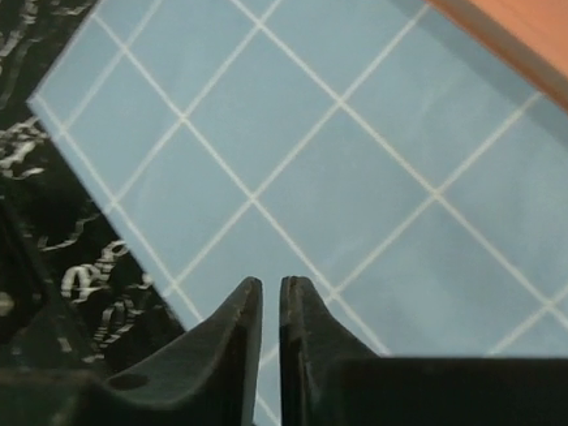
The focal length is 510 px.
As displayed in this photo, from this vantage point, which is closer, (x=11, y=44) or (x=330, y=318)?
(x=330, y=318)

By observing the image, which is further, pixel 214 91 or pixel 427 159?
pixel 214 91

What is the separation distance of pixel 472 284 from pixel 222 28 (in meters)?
0.234

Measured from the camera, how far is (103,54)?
401 millimetres

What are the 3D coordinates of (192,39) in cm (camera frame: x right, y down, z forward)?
(-6.4, -12.2, 36.5)

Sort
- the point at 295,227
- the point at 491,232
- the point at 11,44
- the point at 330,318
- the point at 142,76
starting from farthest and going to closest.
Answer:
the point at 11,44
the point at 142,76
the point at 295,227
the point at 491,232
the point at 330,318

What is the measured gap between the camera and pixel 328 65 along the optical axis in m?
0.318

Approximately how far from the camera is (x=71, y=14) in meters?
0.421

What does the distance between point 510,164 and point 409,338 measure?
0.355 feet

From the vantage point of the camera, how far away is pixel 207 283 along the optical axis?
0.342 metres

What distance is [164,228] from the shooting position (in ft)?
1.186

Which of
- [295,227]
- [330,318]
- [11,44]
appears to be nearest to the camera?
[330,318]

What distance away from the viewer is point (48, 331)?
40.5 cm

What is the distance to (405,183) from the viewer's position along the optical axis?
290 millimetres

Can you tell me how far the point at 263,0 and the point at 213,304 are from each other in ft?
0.667

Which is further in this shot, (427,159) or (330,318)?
(427,159)

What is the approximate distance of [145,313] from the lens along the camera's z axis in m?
0.363

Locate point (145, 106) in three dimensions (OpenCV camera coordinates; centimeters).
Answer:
(-10.1, -7.8, 37.9)

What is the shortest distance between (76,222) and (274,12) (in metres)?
0.216

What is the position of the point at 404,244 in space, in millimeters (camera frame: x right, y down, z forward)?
(68, 18, 288)

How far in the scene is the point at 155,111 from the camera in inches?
14.72

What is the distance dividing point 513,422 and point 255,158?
12.16 inches

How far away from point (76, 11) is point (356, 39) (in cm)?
24.4
